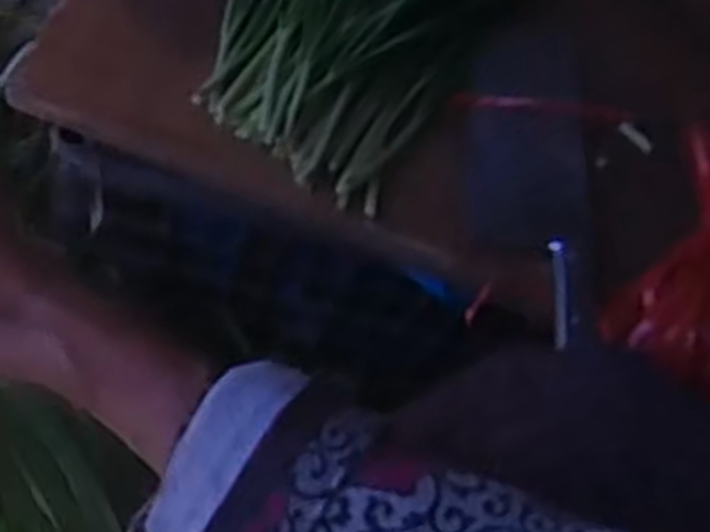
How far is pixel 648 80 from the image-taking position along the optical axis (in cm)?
83.0

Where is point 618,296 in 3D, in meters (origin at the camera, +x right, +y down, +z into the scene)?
(0.156, 0.017, 0.678)

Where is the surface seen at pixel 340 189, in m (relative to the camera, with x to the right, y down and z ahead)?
(-0.009, -0.047, 0.674)

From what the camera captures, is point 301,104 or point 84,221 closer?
point 301,104

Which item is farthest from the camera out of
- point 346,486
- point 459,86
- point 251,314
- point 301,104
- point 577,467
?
point 251,314

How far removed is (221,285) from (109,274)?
3.49 inches

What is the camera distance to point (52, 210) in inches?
30.88

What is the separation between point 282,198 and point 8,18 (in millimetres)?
499

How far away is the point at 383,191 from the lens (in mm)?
688

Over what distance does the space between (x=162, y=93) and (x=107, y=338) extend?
36.6cm

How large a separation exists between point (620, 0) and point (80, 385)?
2.159 ft

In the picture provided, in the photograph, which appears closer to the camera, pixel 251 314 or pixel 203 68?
pixel 203 68

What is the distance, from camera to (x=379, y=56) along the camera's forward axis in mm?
699

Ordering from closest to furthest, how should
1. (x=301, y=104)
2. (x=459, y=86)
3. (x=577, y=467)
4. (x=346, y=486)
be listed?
(x=346, y=486)
(x=577, y=467)
(x=301, y=104)
(x=459, y=86)

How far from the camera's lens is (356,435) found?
1.131ft

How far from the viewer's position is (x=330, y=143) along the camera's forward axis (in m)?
0.671

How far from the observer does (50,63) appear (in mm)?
681

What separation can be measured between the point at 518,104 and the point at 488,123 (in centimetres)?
2.7

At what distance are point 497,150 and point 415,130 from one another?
54 millimetres

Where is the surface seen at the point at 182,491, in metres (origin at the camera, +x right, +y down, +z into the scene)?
(-0.054, 0.071, 0.341)

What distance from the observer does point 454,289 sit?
69.0 cm

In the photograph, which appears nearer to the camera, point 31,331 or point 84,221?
point 31,331

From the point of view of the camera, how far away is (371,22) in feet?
2.311
